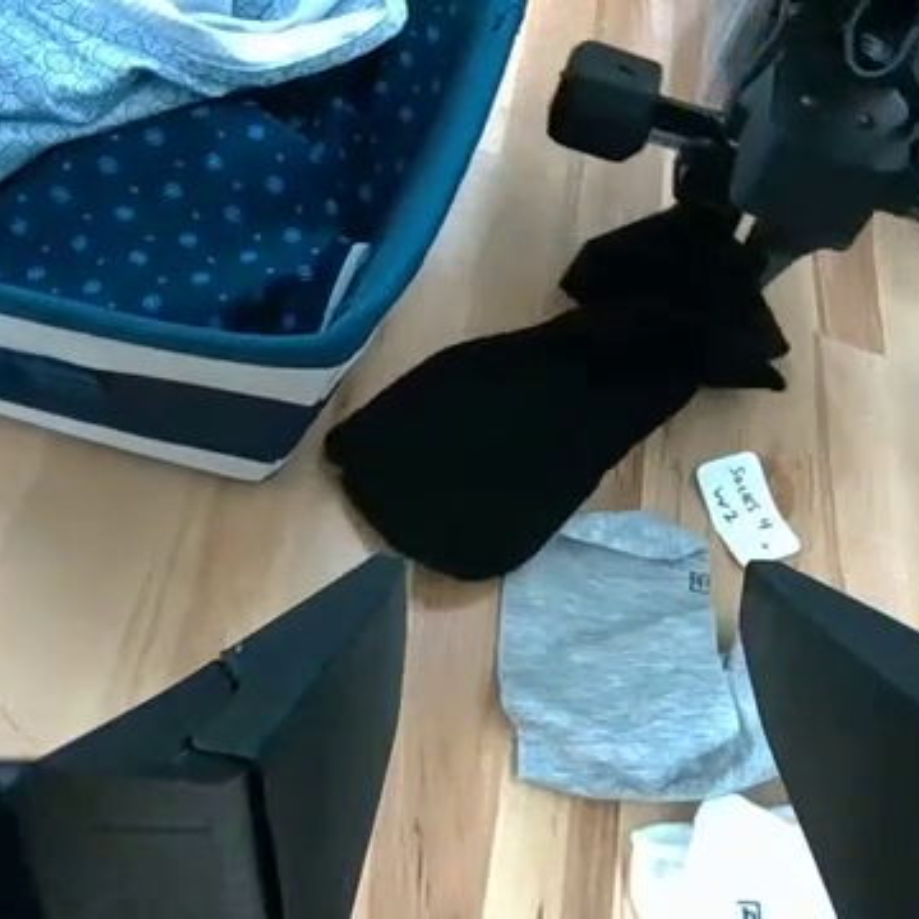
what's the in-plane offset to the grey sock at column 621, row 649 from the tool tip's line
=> 2.8 cm to the right, 10.5 cm down
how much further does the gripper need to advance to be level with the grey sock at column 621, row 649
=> 15.7 cm
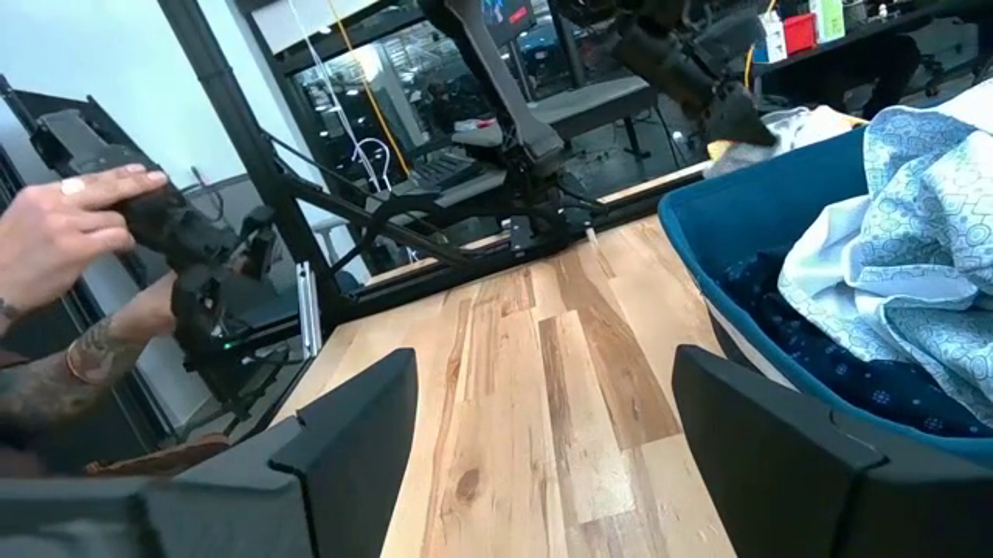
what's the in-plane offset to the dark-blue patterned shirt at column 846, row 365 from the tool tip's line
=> 13.0 cm to the right, 5.0 cm down
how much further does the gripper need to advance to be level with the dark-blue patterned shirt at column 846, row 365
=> 8.6 cm
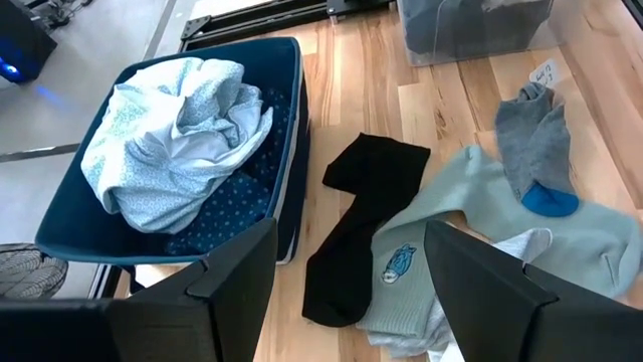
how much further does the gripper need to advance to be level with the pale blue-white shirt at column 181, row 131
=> 24.0 cm
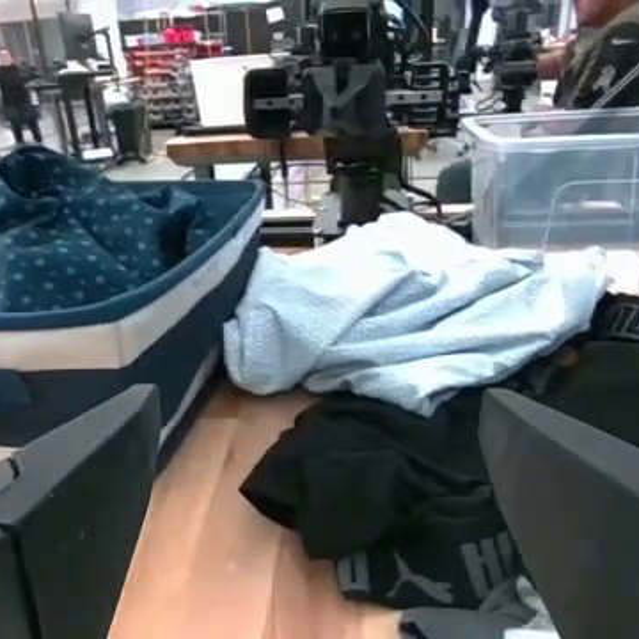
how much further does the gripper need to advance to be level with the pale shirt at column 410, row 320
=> 28.8 cm
